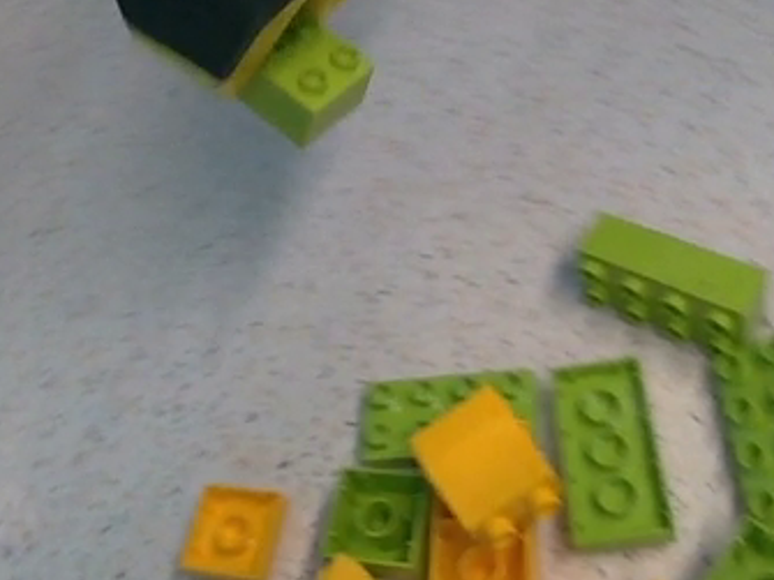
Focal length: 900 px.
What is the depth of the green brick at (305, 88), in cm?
28.4
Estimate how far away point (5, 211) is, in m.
0.482
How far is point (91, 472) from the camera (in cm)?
36.6
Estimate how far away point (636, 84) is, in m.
0.407
